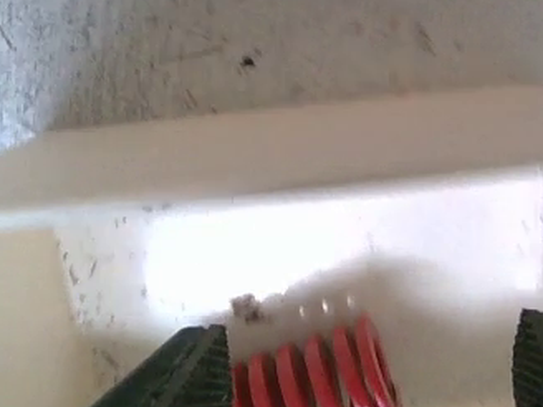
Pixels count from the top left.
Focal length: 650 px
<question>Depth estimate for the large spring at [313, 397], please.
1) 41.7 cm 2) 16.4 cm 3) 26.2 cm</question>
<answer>2)</answer>
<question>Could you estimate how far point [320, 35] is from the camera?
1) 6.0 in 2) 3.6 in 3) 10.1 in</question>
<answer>1)</answer>
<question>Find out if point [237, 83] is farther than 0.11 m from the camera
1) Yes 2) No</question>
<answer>1)</answer>
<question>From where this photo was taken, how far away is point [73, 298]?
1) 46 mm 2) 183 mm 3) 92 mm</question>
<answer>2)</answer>
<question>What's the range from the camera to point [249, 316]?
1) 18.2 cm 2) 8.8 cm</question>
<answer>1)</answer>
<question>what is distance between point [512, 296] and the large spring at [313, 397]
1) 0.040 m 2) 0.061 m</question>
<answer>2)</answer>
